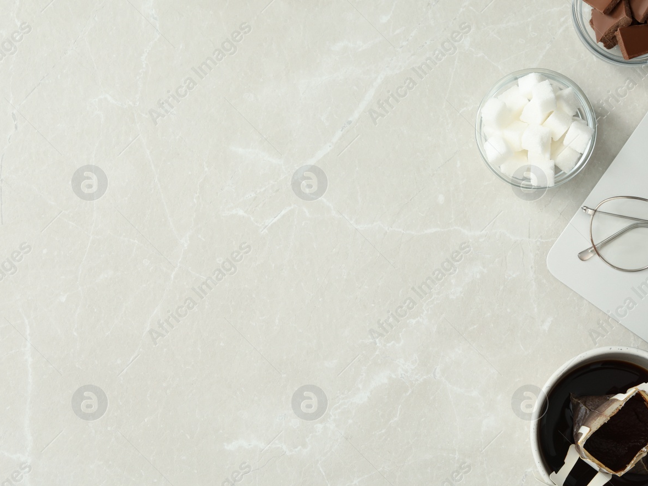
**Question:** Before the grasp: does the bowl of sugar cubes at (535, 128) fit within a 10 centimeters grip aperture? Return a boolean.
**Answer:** true

